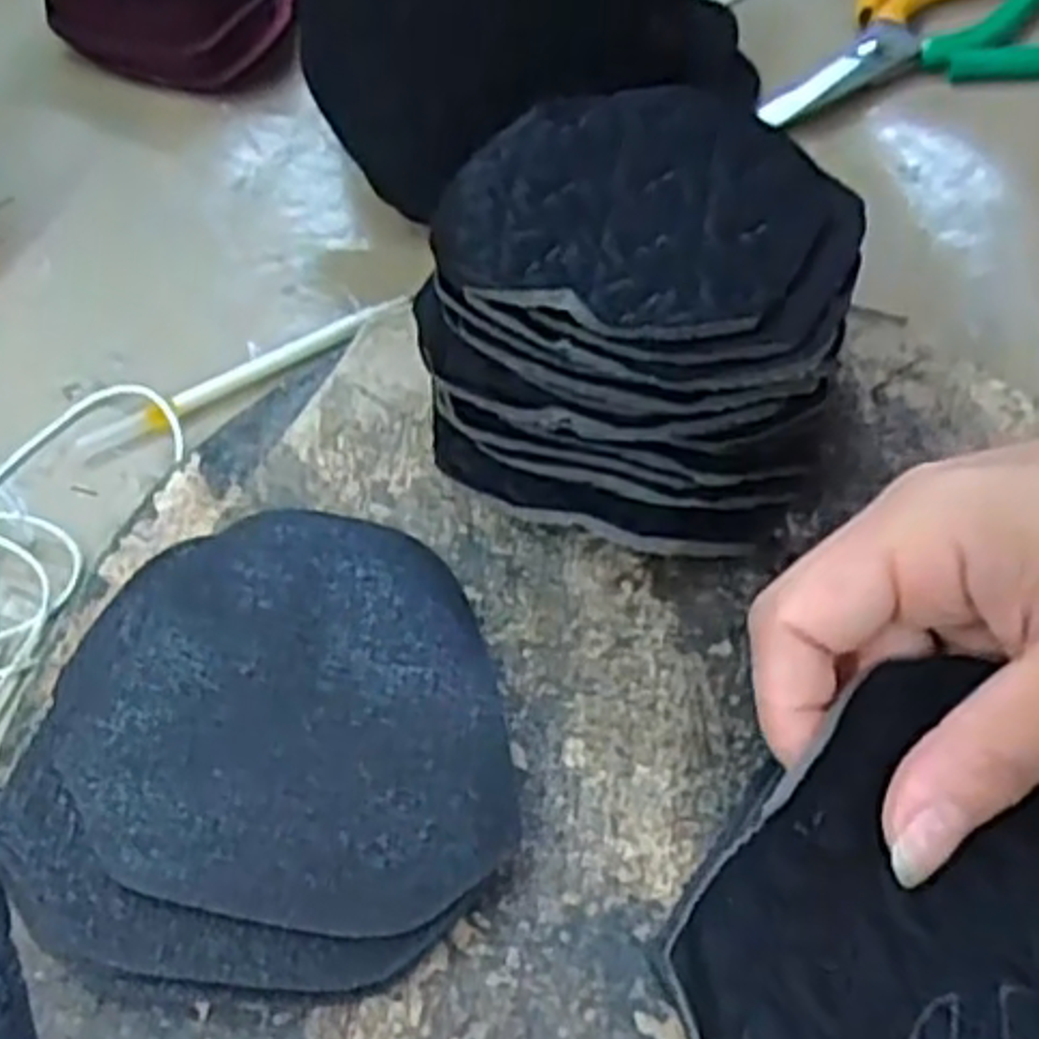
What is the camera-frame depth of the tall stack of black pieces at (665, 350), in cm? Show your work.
Edge pixels: (639, 89), (639, 550)
True span across the view ≈ 12.0 cm
Span in the image = 550 - 89 = 461 px
Focal length ≈ 1210 px
Depth = focal length * true span / span in the image = 1210 * 12.0 / 461 = 31.5 cm
